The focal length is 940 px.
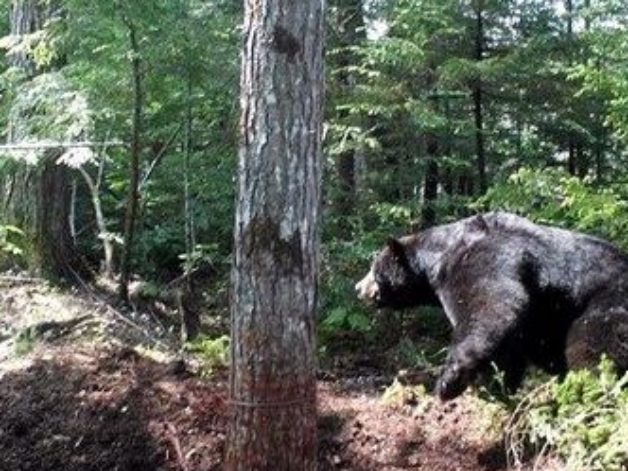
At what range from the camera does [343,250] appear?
9.12 metres

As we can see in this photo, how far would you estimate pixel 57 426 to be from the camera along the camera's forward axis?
5388 mm

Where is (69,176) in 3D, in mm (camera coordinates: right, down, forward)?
(-2528, -607, 9623)

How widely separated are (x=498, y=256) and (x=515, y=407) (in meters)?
1.35

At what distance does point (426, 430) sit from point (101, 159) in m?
4.61

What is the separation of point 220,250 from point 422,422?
4680 millimetres

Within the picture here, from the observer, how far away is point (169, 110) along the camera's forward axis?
842cm

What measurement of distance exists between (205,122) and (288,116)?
18.2 feet

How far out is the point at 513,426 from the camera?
5442 mm

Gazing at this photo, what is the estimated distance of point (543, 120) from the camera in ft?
34.7

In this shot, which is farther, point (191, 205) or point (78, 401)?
point (191, 205)

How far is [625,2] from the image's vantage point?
1384 centimetres

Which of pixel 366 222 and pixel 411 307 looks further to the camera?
pixel 366 222

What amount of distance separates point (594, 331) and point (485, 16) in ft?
16.5

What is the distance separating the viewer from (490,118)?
11248 mm

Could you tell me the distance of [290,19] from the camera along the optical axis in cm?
355

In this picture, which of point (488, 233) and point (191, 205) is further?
point (191, 205)

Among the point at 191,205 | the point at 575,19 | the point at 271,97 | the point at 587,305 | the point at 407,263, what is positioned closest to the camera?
the point at 271,97

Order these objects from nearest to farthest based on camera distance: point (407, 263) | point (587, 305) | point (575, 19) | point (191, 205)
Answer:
point (587, 305) < point (407, 263) < point (191, 205) < point (575, 19)

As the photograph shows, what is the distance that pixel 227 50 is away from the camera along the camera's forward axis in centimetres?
804

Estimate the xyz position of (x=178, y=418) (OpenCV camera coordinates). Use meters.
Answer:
(-0.78, 1.05, 5.44)

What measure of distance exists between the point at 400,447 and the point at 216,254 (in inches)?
177

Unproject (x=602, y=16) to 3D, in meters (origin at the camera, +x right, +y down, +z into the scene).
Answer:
(4.07, -3.10, 13.21)
